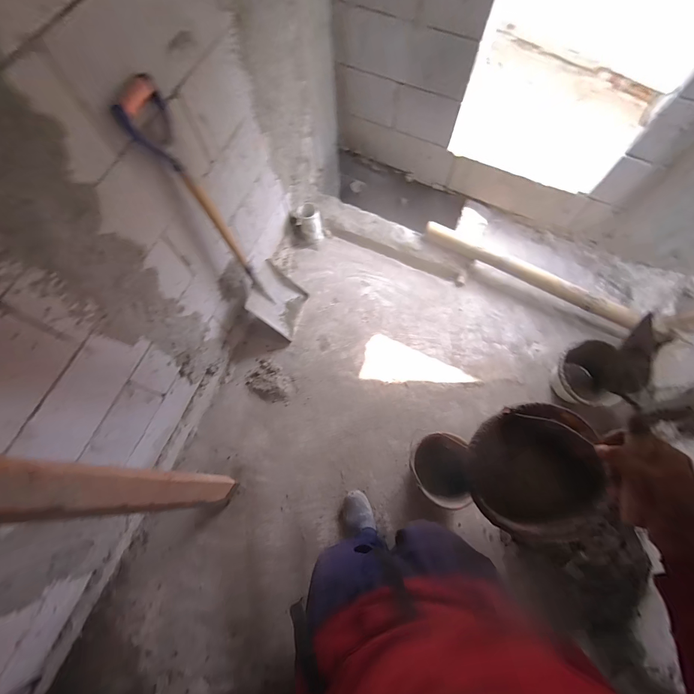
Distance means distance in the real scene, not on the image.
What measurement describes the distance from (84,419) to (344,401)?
32.75 inches

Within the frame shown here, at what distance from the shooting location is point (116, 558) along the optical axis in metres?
1.109

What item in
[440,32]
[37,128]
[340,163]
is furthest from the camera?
[340,163]

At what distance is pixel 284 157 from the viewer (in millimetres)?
1275

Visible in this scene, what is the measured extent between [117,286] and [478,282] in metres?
1.362

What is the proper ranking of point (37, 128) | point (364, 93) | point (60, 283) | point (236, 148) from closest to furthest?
point (37, 128) < point (60, 283) < point (236, 148) < point (364, 93)

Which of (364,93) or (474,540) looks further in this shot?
(364,93)

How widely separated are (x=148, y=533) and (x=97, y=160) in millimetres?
1166

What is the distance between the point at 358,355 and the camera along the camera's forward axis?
56.74 inches

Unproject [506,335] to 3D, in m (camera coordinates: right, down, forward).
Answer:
(0.675, -0.047, 1.442)

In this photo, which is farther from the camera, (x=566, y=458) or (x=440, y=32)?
(x=440, y=32)

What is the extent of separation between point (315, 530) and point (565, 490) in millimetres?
846

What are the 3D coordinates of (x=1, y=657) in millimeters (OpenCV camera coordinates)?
(-862, 774, 847)

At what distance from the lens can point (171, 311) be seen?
1011 millimetres

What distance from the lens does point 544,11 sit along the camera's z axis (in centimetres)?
180.2

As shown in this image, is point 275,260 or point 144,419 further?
point 275,260

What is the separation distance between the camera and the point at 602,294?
1506mm

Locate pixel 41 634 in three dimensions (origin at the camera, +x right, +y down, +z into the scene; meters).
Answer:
(-0.854, 0.803, 0.950)

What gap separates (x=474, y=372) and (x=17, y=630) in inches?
62.11

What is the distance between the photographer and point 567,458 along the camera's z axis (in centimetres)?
65.7

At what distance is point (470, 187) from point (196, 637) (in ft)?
6.627

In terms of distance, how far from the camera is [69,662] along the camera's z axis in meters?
1.036

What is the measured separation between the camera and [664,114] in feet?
3.522
